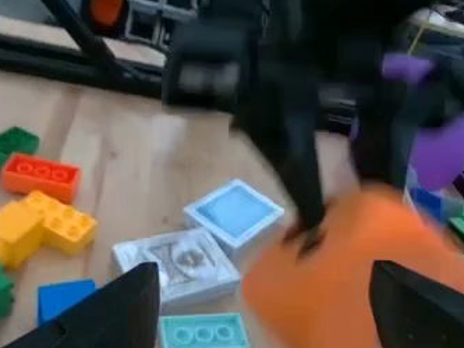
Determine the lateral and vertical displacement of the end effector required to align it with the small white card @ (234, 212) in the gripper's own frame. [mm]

Right 2 mm / down 111 mm.

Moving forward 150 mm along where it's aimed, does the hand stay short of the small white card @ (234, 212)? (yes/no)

Yes.

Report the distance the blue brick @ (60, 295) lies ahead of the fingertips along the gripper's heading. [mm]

About 167 mm.

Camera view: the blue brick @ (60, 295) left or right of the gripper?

Left.

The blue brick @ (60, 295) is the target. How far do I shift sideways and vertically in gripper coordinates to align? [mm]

Left 119 mm / down 112 mm.

